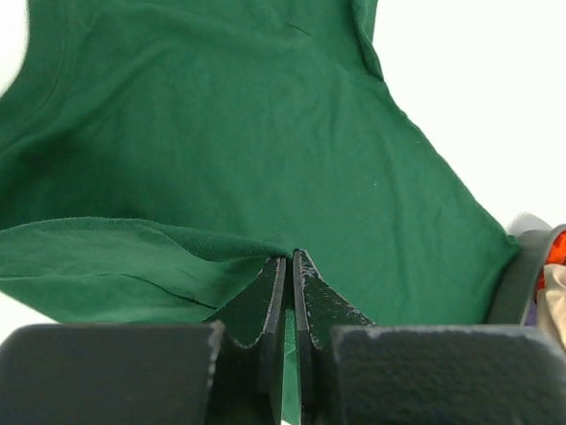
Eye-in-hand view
### Estimate depth: the spot at pixel 522,35. Use inches. Round it. Leave out the unit.
22

### Estimate depth: the spot at pixel 242,66. Use inches. Round it. Leave out the unit.
14

### Estimate depth: the spot at pixel 23,103. Use inches. Round it. Leave out the unit.
11

### Estimate depth: the spot at pixel 480,276. Use inches. Round it. Leave out the unit.
21

### Estimate depth: the spot at pixel 434,283. Use inches. Round it. Leave out the unit.
19

### Estimate depth: the spot at pixel 463,278. Use inches. Round it. Leave out the unit.
20

### Is distance camera to the spot at pixel 170,375 smaller than 2in? Yes or no?
Yes.

### Calculate the distance from the spot at pixel 522,35 to the spot at pixel 170,375. Use inches. Round it. Leave out the unit.
27

